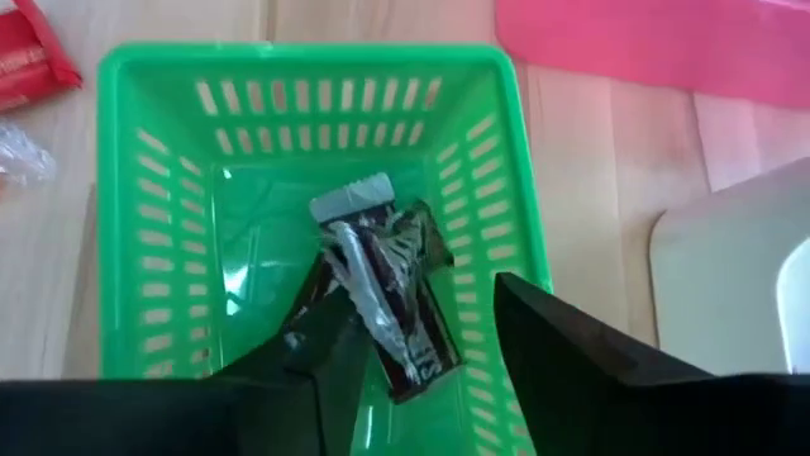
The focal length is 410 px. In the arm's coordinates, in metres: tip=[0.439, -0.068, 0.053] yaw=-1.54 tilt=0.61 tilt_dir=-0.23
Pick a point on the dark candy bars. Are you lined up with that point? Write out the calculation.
Dark candy bars: pixel (379, 291)
Spot straight below the gripper: (414, 303)
Error right in the picture: about -0.013 m
Error up in the picture: about 0.003 m
Picture right, in the arm's axes = (cos(yaw), sin(yaw)) = (cos(-1.54), sin(-1.54)) = (0.031, -1.000)
Picture up, in the arm's axes = (-sin(yaw), cos(yaw)) = (1.000, 0.031)
Move = error right * picture right + error up * picture up = -0.013 * (0.031, -1.000) + 0.003 * (1.000, 0.031) = (0.003, 0.013) m
New position = tip + move = (0.439, -0.068) + (0.003, 0.013) = (0.442, -0.055) m
Distance to move = sqrt(0.003^2 + 0.013^2) = 0.013 m
Lined up (within 0.02 m)? 0.013 < 0.02, so yes
